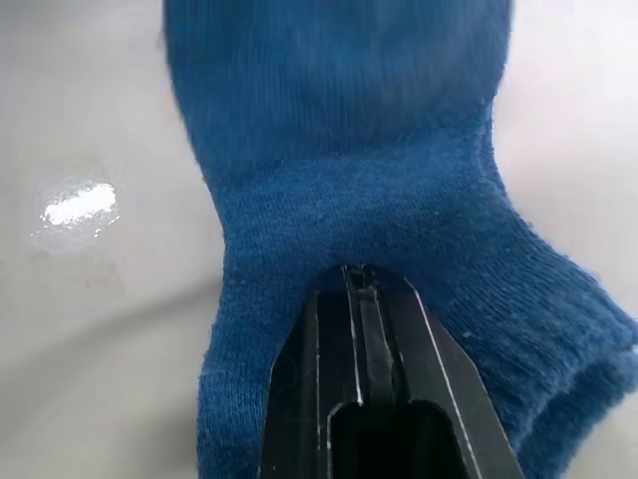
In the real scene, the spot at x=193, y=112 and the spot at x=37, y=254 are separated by 0.057 m, point to point.
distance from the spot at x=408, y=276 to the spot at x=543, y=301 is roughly 0.029 m
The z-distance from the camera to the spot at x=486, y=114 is 0.111 m.
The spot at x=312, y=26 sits 0.110 m from the camera.
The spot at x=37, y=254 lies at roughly 0.103 m from the camera.
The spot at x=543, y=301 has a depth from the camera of 0.082 m.
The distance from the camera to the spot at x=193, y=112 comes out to 0.111 m.
